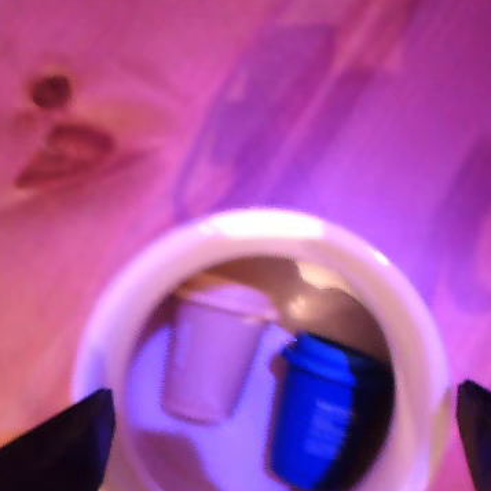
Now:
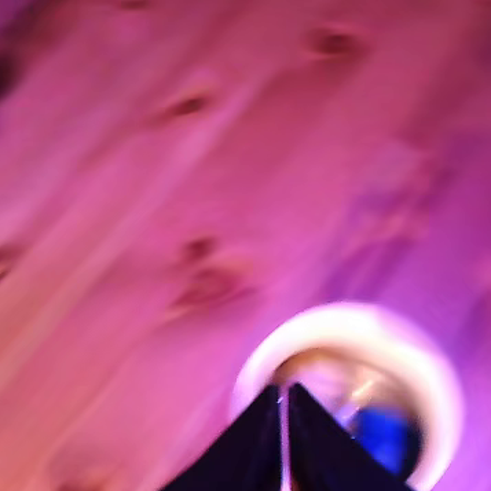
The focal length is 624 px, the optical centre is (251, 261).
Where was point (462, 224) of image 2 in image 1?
[447, 47]
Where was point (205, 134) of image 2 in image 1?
out of view
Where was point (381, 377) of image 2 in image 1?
[325, 288]
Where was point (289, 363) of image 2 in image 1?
[180, 287]
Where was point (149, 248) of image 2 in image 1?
out of view
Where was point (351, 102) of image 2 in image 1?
out of view
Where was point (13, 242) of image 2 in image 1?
out of view
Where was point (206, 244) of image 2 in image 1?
[66, 82]
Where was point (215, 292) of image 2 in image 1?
[82, 158]
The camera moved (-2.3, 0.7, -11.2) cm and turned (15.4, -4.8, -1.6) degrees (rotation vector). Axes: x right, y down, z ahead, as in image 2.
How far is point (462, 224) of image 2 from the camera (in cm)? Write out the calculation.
Same point in image 1: (447, 47)
Lens distortion: small
Corrected for the turn = (447, 47) rotated by (-15.4, 4.8, 1.6) degrees = (498, 225)
Shift in x = 498 − 462 = 36 px
Pixels from centre = 498 − 251 = 247 px
Depth = (focal length × move right − pixels from centre × move ahead) ÷ shift = (624 × (-2.3) − 247 × (-11.2)) ÷ 36 = (-1435.2 − (-2766.4)) ÷ 36 = 1331.2 ÷ 36 = 37.0 cm
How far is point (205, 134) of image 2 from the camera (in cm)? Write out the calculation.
Same point in image 1: out of view, so can't triangulate
Depth by eye ≈ 40.4 cm
